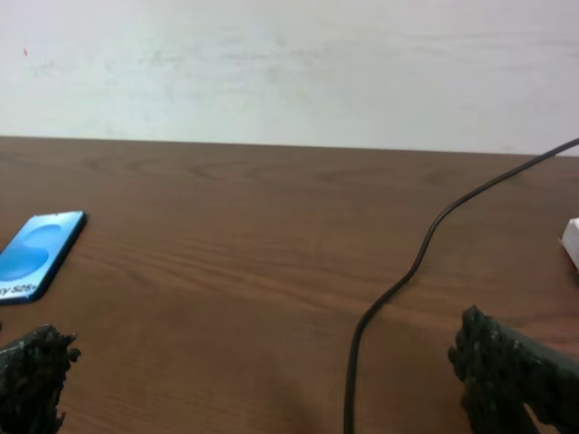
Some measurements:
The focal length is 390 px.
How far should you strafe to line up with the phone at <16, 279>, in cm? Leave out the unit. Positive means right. -23.3
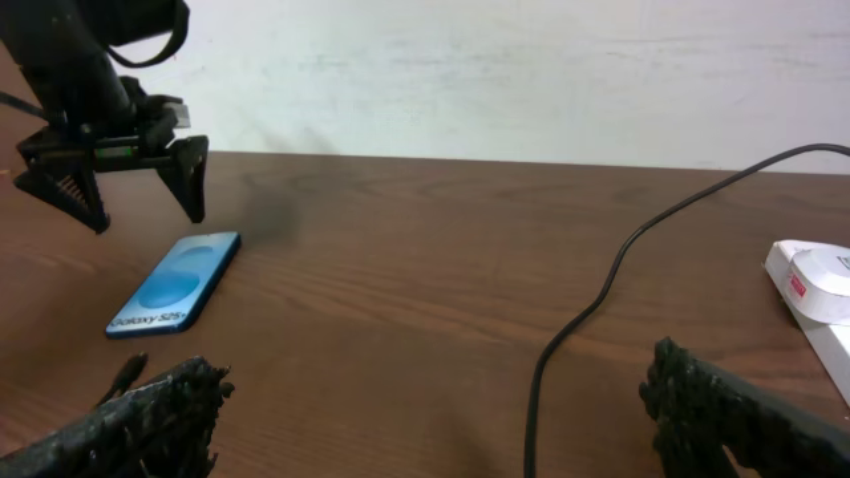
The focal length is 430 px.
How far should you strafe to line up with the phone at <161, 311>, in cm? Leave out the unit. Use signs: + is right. -23.3
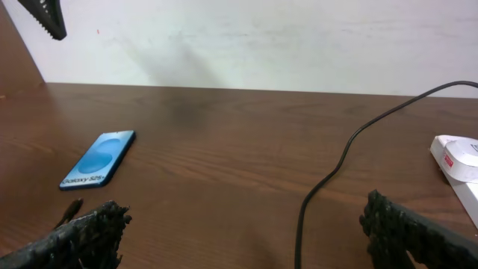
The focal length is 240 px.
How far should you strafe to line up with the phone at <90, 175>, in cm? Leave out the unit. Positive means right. -23.3
